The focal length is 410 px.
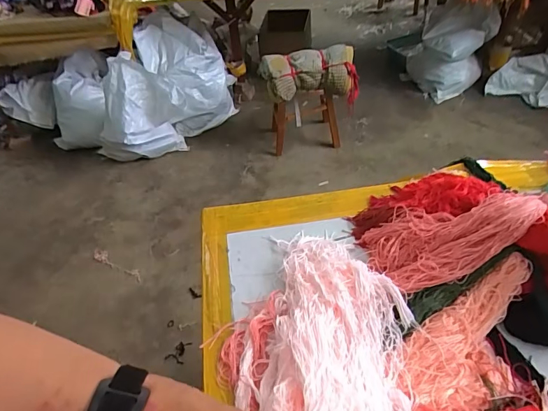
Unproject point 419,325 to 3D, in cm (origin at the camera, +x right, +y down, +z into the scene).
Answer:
(21.6, 17.8, 60.9)

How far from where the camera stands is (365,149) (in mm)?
1945

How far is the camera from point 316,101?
198.8 cm

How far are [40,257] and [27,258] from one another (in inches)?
3.28

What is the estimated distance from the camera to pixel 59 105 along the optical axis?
2.111 meters

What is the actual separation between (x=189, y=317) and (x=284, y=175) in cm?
78.8

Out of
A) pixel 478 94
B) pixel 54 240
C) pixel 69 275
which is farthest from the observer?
pixel 478 94

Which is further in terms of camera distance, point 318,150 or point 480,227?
point 318,150

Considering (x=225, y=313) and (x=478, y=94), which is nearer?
(x=225, y=313)

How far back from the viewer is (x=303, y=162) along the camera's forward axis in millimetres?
1931

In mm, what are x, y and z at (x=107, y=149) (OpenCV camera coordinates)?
(-844, -281, 2077)

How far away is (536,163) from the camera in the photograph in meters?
0.892

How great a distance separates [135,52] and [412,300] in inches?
78.07

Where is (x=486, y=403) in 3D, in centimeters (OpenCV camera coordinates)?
(27.2, 25.4, 52.5)

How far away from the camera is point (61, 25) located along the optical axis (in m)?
1.880

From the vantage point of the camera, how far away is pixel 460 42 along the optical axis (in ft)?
7.306

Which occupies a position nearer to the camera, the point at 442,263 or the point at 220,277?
the point at 442,263

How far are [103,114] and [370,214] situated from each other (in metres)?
1.738

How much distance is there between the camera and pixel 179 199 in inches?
74.54

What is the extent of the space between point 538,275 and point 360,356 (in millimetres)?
293

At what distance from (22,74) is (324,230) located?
222.1cm

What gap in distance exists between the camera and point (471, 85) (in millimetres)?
2332

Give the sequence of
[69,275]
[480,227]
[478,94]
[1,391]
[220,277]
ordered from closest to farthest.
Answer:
[1,391] < [480,227] < [220,277] < [69,275] < [478,94]
